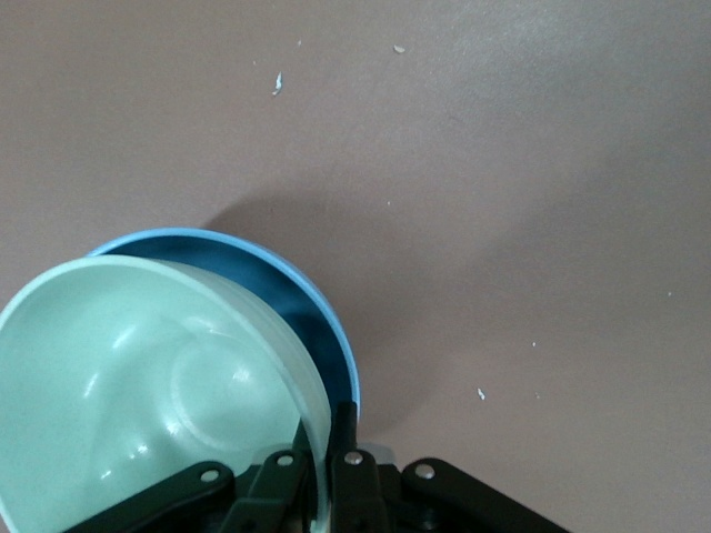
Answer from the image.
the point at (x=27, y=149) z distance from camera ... 21.0 cm
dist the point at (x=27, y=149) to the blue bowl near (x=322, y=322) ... 17.0 cm
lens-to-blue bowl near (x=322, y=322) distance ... 20.0 cm
